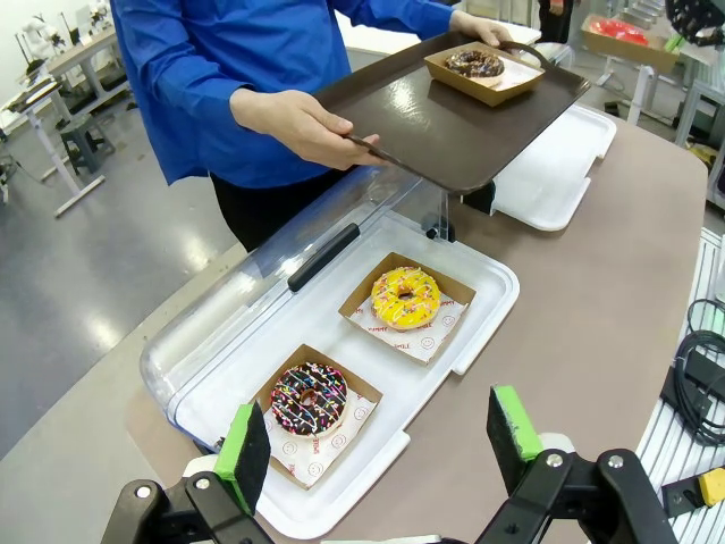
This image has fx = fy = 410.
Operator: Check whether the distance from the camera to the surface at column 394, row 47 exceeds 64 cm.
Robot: Yes
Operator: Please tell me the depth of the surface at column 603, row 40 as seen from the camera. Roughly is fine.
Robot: 42 cm
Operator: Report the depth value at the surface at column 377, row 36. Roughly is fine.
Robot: 135 cm
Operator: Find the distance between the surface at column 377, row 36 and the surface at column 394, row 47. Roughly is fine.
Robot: 14 cm
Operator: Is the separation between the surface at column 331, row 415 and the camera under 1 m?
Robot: Yes
